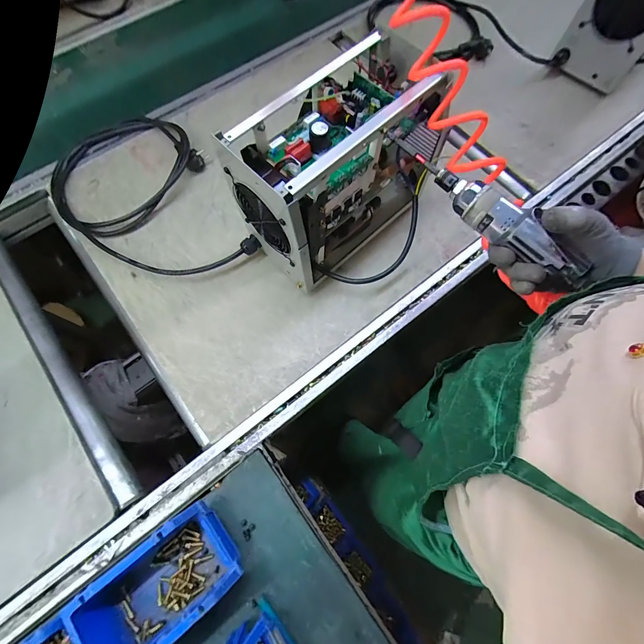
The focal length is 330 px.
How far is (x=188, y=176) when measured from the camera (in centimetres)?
64.7

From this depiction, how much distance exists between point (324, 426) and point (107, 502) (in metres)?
0.674

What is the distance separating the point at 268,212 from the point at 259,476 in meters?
0.353

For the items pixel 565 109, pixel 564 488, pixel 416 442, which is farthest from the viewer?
pixel 565 109

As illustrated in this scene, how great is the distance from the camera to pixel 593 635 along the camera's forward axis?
0.127 meters

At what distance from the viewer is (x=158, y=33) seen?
0.808 metres

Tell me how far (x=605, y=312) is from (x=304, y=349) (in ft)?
1.261

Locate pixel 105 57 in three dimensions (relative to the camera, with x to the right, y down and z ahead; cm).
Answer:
(-51.5, -62.8, 77.8)

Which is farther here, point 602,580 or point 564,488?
point 564,488

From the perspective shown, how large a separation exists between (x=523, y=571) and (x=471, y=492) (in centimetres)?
6.0

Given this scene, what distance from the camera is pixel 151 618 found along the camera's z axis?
39.8 centimetres

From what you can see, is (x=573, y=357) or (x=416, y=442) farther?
(x=416, y=442)

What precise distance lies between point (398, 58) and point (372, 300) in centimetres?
34.6

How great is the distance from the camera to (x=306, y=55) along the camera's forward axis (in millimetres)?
730

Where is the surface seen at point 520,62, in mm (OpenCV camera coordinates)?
(409, -534, 675)

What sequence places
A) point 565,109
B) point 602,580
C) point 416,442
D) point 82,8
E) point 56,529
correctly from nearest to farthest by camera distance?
1. point 602,580
2. point 416,442
3. point 56,529
4. point 565,109
5. point 82,8

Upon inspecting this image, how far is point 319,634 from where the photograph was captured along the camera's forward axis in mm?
398

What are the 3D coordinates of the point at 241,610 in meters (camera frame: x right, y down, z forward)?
(-0.101, 0.361, 0.410)

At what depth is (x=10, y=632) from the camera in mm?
416

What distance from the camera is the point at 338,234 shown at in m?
0.564

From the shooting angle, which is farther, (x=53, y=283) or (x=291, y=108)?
(x=53, y=283)

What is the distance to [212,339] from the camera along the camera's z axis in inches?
21.08

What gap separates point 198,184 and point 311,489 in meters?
0.724
